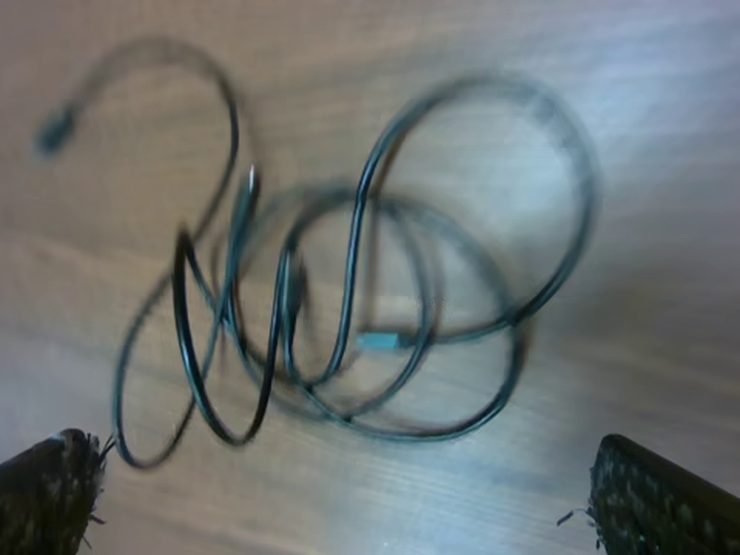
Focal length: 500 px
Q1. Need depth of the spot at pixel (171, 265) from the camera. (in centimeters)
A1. The depth is 31.2 cm.

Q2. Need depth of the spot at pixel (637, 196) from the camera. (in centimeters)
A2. The depth is 20.1 cm.

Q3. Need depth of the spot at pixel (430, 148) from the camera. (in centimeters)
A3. The depth is 23.2 cm.

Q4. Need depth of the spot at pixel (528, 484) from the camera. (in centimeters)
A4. The depth is 23.9 cm.

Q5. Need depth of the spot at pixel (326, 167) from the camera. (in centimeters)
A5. The depth is 25.6 cm.

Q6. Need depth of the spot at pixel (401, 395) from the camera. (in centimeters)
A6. The depth is 26.0 cm.

